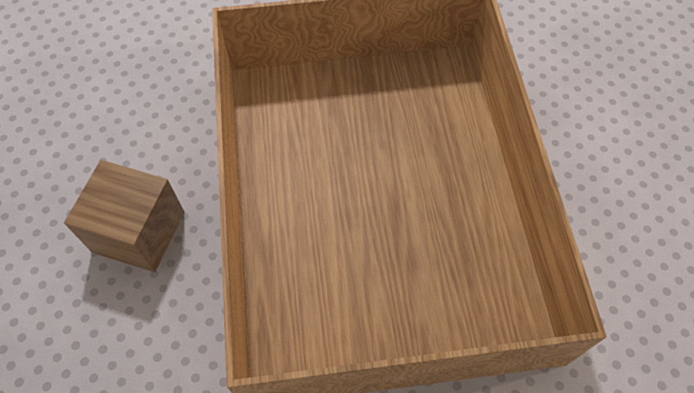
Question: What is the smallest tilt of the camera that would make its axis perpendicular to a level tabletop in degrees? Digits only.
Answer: 28

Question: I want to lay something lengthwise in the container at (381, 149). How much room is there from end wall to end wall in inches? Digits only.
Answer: 9

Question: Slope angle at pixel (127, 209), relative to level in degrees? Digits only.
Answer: 0

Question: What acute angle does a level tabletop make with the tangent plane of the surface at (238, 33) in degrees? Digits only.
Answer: 90

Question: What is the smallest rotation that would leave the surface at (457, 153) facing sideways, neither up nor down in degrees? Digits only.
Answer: 90

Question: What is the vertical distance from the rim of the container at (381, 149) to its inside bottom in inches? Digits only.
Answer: 2

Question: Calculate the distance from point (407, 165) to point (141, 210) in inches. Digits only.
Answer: 6

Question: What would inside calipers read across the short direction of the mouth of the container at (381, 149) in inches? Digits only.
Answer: 7

